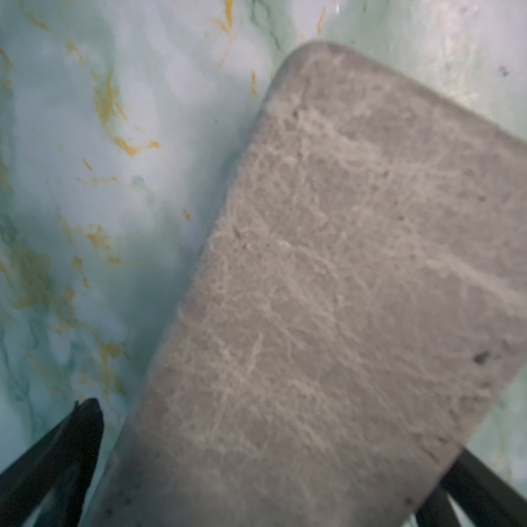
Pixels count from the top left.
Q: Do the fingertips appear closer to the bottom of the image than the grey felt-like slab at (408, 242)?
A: yes
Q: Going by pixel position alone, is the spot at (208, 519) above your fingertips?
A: no
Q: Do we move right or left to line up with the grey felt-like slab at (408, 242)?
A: right
